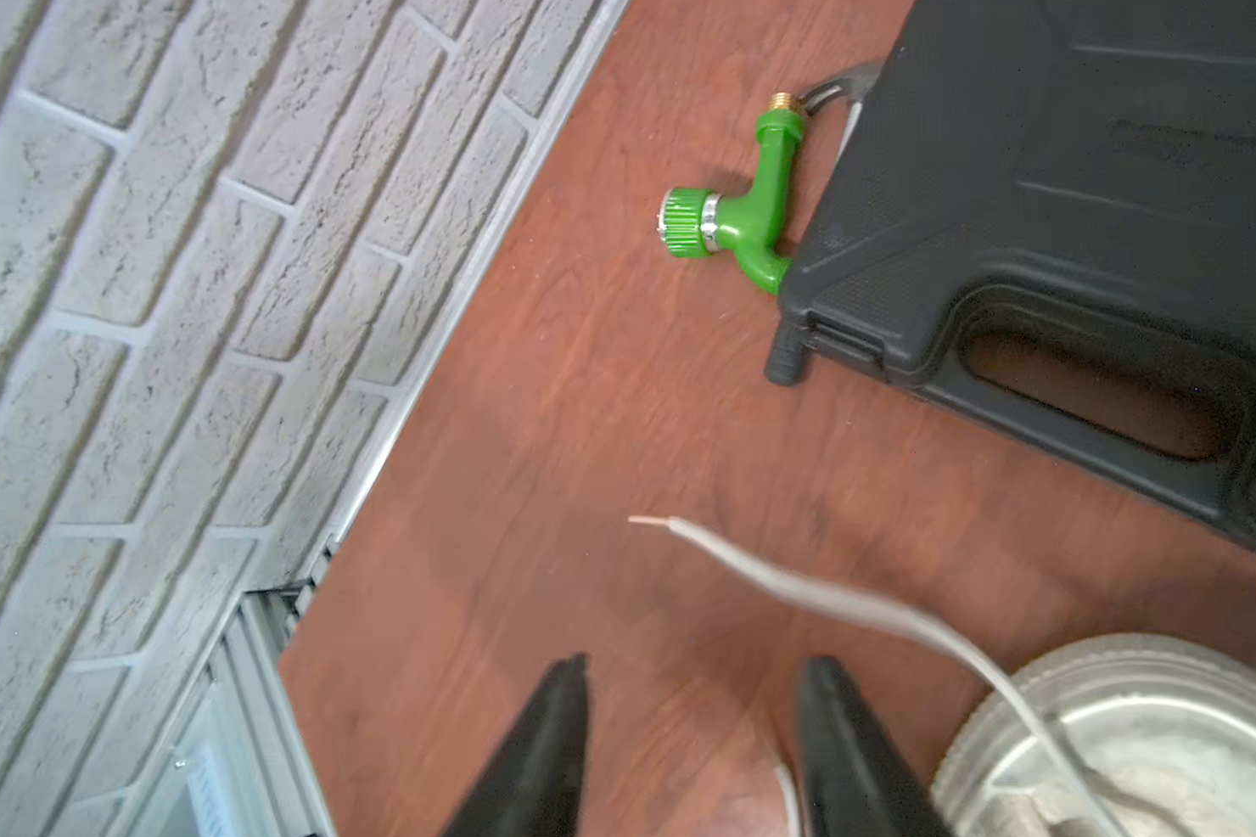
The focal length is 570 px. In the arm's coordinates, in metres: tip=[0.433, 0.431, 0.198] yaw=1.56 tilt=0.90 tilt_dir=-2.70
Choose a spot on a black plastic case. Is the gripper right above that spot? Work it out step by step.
Black plastic case: at (1192, 157)
Where the gripper would land: (904, 623)
Error right in the image ≈ 0.111 m
Error up in the image ≈ 0.132 m
Image right, in the arm's axes = (cos(yaw), sin(yaw)) = (cos(1.56), sin(1.56)) = (0.011, 1.000)
Image up, in the arm's axes = (-sin(yaw), cos(yaw)) = (-1.000, 0.011)
Move = error right × image right + error up × image up = 0.111 × (0.011, 1.000) + 0.132 × (-1.000, 0.011) = (-0.131, 0.112) m
Target = tip + move = (0.433, 0.431) + (-0.131, 0.112) = (0.302, 0.543) m
Distance to move = √((-0.131)² + 0.112²) = 0.172 m
Lined up (within 0.02 m)? 0.172 ≥ 0.02, so no
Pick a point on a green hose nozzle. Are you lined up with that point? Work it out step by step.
Green hose nozzle: at (705, 221)
Where the gripper would land: (904, 623)
Error right in the image ≈ -0.081 m
Error up in the image ≈ 0.191 m
Image right, in the arm's axes = (cos(yaw), sin(yaw)) = (cos(1.56), sin(1.56)) = (0.011, 1.000)
Image up, in the arm's axes = (-sin(yaw), cos(yaw)) = (-1.000, 0.011)
Move = error right × image right + error up × image up = -0.081 × (0.011, 1.000) + 0.191 × (-1.000, 0.011) = (-0.192, -0.079) m
Target = tip + move = (0.433, 0.431) + (-0.192, -0.079) = (0.241, 0.352) m
Distance to move = √((-0.192)² + (-0.079)²) = 0.208 m
Lined up (within 0.02 m)? 0.208 ≥ 0.02, so no
